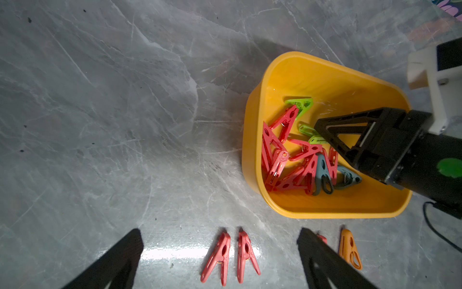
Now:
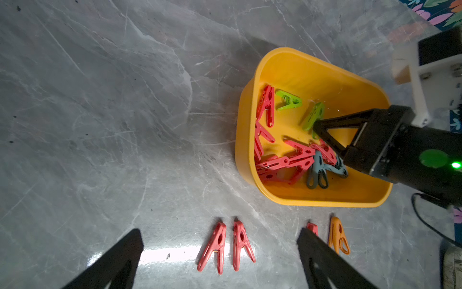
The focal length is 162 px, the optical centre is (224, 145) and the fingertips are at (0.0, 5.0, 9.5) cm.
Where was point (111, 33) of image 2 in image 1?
[118, 42]
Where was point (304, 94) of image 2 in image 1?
[314, 97]
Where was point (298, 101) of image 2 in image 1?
[308, 103]
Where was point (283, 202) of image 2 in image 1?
[290, 215]
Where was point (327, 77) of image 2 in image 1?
[340, 79]
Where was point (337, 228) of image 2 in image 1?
[348, 241]
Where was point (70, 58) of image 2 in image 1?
[78, 67]
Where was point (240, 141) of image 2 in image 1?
[246, 149]
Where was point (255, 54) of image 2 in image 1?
[263, 58]
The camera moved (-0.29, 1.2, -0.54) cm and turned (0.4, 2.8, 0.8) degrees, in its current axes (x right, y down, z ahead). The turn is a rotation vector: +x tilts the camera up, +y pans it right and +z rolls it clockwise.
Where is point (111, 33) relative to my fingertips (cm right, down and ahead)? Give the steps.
Match in image 1: (118, 42)
Lens distortion: small
With the camera's turn undone = (118, 42) rotated by (-0.4, -2.8, -0.8) degrees = (105, 42)
Disparity in y = 42 - 33 = 9 px, too small to triangulate
Estimated depth: about 18.3 cm
Right of the camera: about -12.7 cm
Down from the camera: about -11.9 cm
From the fingertips = (right, down, depth) - fingertips = (-12.7, -11.9, 18.3) - (0.0, 5.0, 9.5) = (-12.7, -16.9, 8.8) cm
Would the fingertips close on that exact spot? no
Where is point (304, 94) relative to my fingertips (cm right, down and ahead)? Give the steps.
Match in image 1: (314, 97)
Lens distortion: small
With the camera's turn undone = (314, 97) rotated by (-0.4, -2.8, -0.8) degrees = (303, 98)
Disparity in y = 98 - 94 = 4 px, too small to triangulate
Estimated depth: about 26.5 cm
Right of the camera: about 13.3 cm
Down from the camera: about -7.8 cm
From the fingertips = (right, down, depth) - fingertips = (13.3, -7.8, 26.5) - (0.0, 5.0, 9.5) = (13.3, -12.8, 17.0) cm
Would the fingertips close on that exact spot? no
